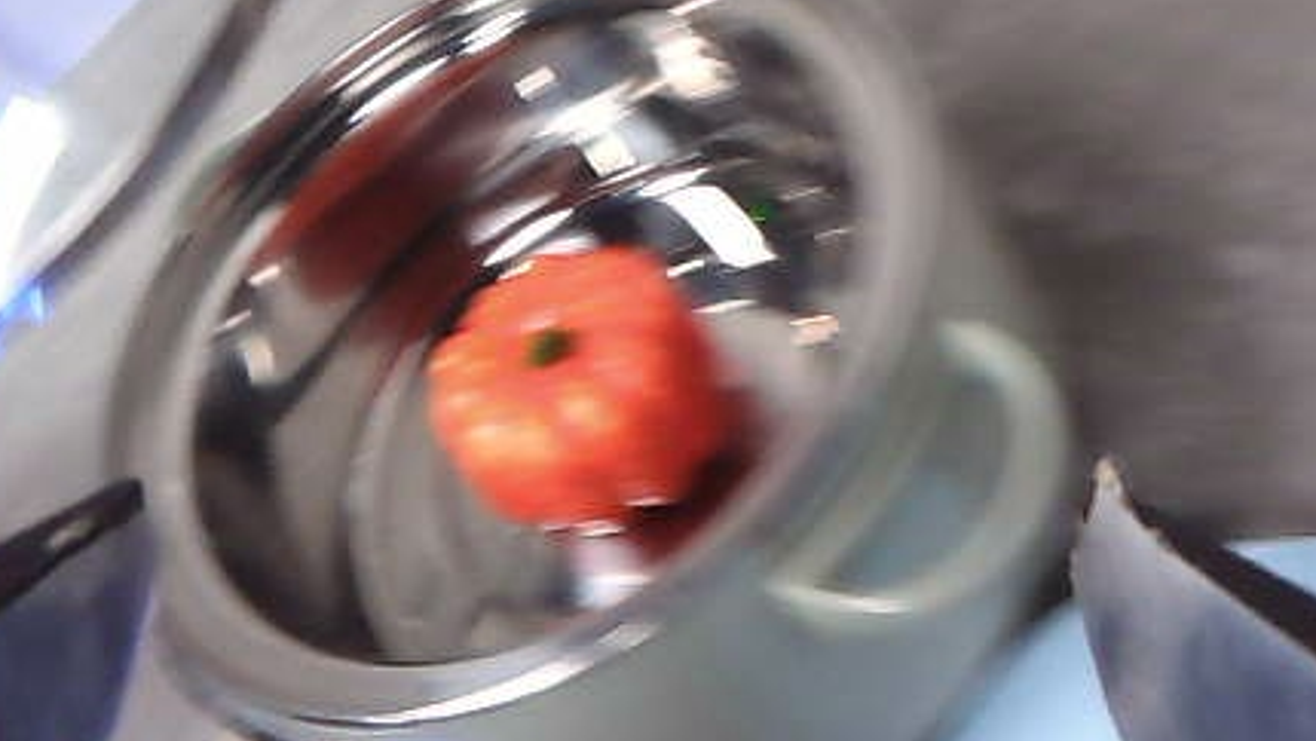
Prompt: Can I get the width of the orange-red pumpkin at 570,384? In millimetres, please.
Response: About 75 millimetres

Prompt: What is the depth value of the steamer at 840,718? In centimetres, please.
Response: About 31.6 centimetres

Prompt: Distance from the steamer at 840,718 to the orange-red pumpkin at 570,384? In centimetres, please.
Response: About 10.4 centimetres

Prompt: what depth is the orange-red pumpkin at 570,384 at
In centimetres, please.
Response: About 35.8 centimetres

